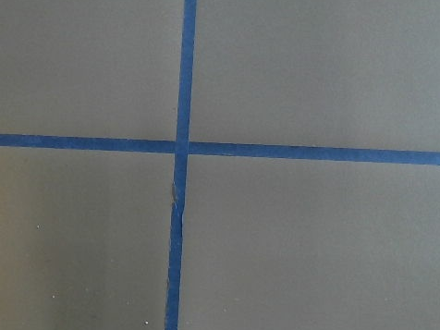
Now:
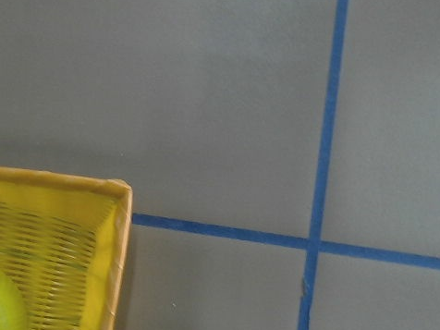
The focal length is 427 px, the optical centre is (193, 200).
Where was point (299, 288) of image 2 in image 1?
[170, 195]
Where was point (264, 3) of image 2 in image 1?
out of view
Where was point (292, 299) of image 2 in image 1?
[163, 207]
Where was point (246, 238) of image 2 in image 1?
[109, 148]
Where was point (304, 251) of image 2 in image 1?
[173, 155]
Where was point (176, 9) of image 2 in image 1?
out of view
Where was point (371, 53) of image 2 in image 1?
out of view
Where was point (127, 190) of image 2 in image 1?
out of view
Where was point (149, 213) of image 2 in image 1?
[2, 132]
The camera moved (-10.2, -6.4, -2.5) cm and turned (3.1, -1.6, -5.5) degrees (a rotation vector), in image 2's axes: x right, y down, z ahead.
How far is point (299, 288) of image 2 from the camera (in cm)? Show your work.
In image 1: (170, 195)
Lens distortion: small
Corrected for the turn = (170, 195) rotated by (-3.1, 1.6, 5.5) degrees = (181, 216)
Disparity in x = 181 - 299 = -118 px
Pixels from centre = 181 - 193 = -12 px
Depth = (focal length * move right - pixels from centre * move ahead) / disparity = (427 * (-10.2) - (-12) * (-2.5)) / (-118) = (-4355.4 - 30) / (-118) = -4385.4 / (-118) = 37.2 cm
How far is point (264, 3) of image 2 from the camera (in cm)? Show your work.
In image 1: out of view, so can't triangulate
Depth by eye: about 39.9 cm
